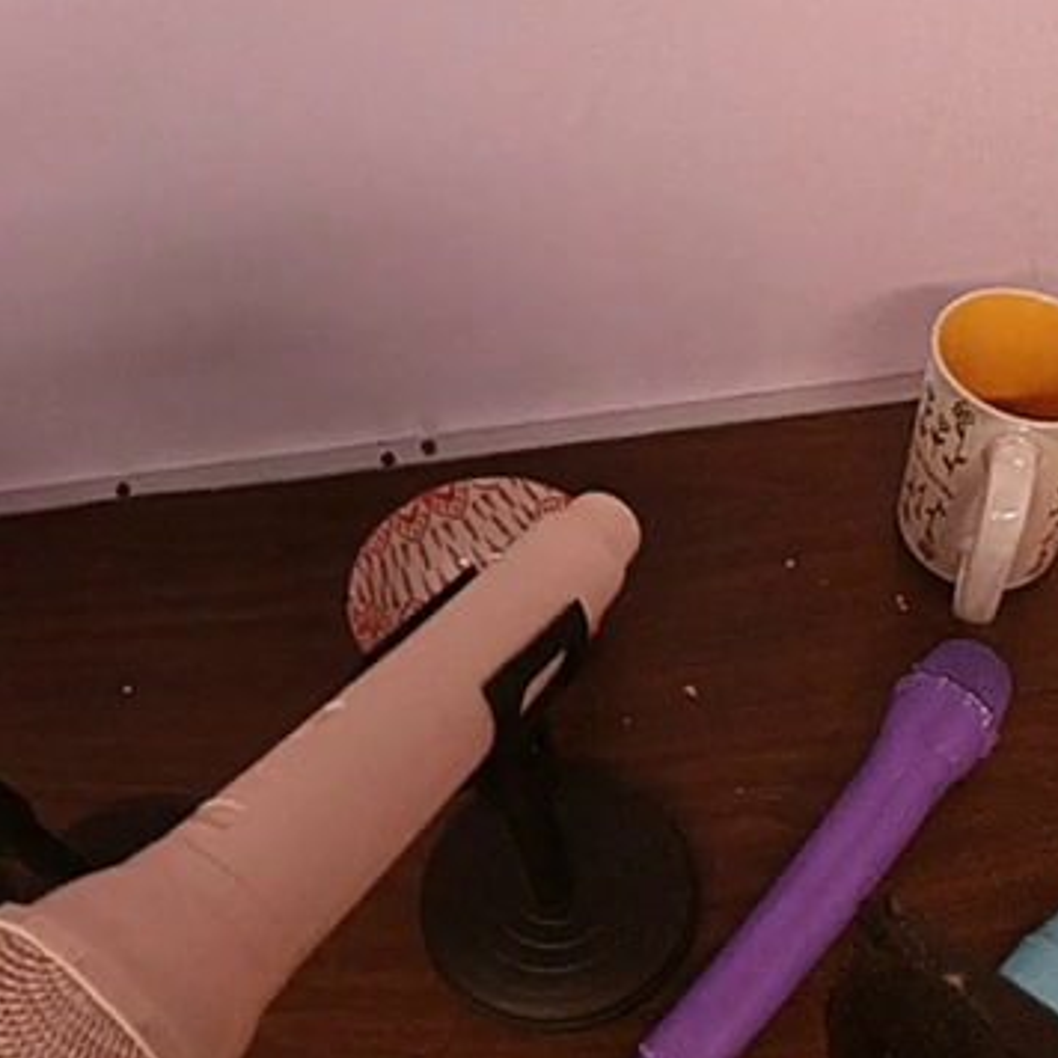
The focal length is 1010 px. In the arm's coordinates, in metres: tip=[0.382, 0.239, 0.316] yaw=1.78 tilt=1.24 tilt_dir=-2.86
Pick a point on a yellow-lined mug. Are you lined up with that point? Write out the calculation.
Yellow-lined mug: at (1008, 435)
Where the gripper would land if lowered vertically: below the image
Gap right in the image ≈ 0.206 m
Gap up in the image ≈ 0.226 m
Image right, in the arm's axes = (cos(yaw), sin(yaw)) = (cos(1.78), sin(1.78)) = (-0.208, 0.978)
Image up, in the arm's axes = (-sin(yaw), cos(yaw)) = (-0.978, -0.208)
Move = gap right * image right + gap up * image up = 0.206 * (-0.208, 0.978) + 0.226 * (-0.978, -0.208) = (-0.264, 0.154) m
Goal = tip + move = (0.382, 0.239) + (-0.264, 0.154) = (0.118, 0.393) m
Length of the move = sqrt((-0.264)^2 + 0.154^2) = 0.306 m
Lined up (within 0.02 m)? 0.306 >= 0.02, so no
